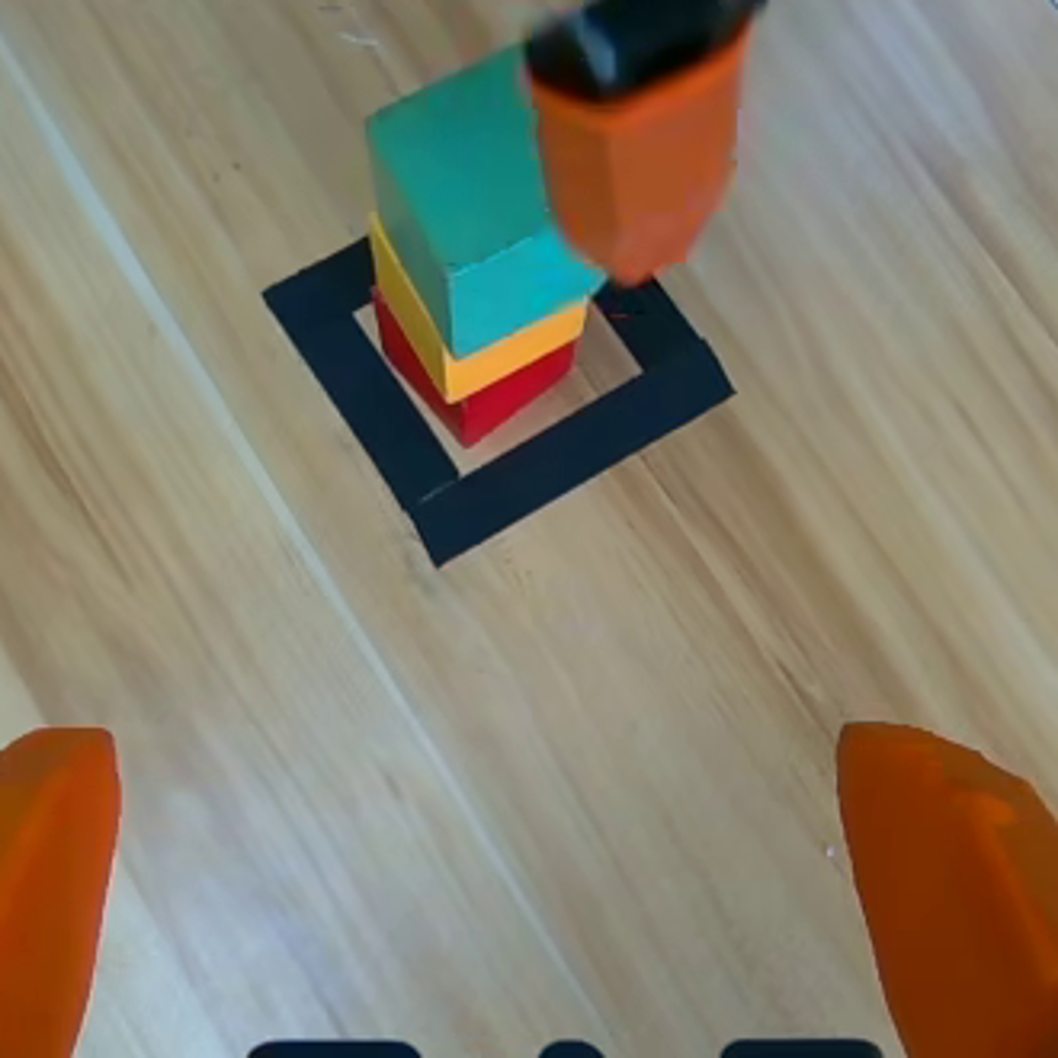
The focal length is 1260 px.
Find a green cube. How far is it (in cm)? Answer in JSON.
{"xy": [463, 200], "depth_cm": 25.2}
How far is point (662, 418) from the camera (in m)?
0.37
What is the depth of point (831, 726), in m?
0.35
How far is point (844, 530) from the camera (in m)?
0.36
